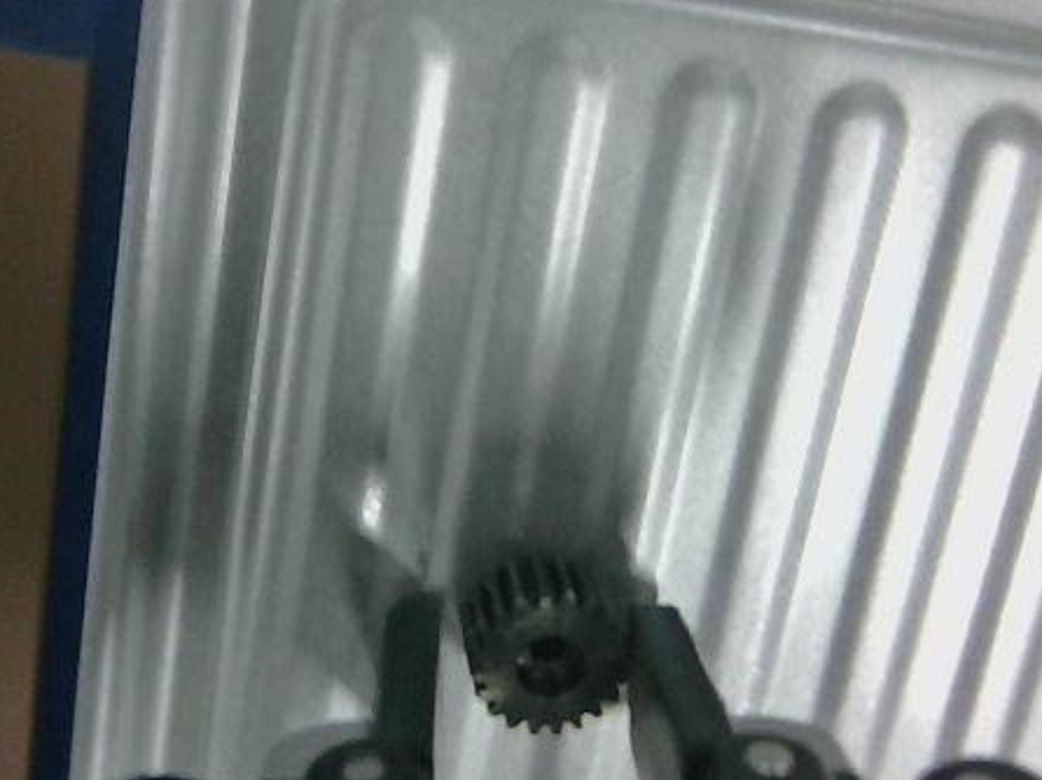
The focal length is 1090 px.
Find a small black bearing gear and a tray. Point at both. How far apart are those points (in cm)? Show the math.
Small black bearing gear: at (543, 631), depth ≈ 14.7 cm
Tray: at (683, 190), depth ≈ 14.6 cm
Offset in the image plane ≈ 6.2 cm
Depth offset = 14.7 - 14.6 = 0.1 cm
Straight-line distance = sqrt(offset in the image plane^2 + depth offset^2) = sqrt(6.2^2 + 0.1^2) = 6.2 cm
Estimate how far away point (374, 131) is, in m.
0.142
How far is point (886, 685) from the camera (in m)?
0.163
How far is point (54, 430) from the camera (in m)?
0.149
